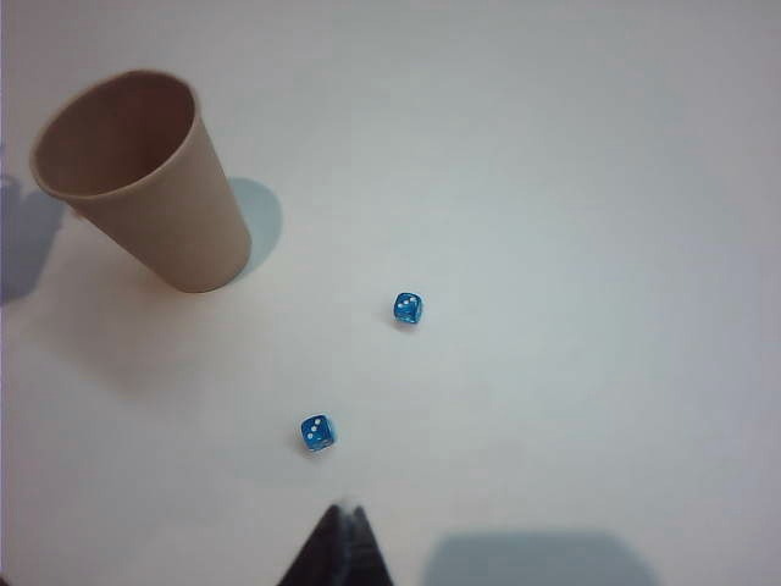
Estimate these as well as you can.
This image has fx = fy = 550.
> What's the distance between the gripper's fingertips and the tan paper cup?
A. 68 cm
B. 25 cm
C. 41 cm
B
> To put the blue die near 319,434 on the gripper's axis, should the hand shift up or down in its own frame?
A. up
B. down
B
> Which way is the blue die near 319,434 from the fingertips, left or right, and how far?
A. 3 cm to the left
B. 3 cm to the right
A
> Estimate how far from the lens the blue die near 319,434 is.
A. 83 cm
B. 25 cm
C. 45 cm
B
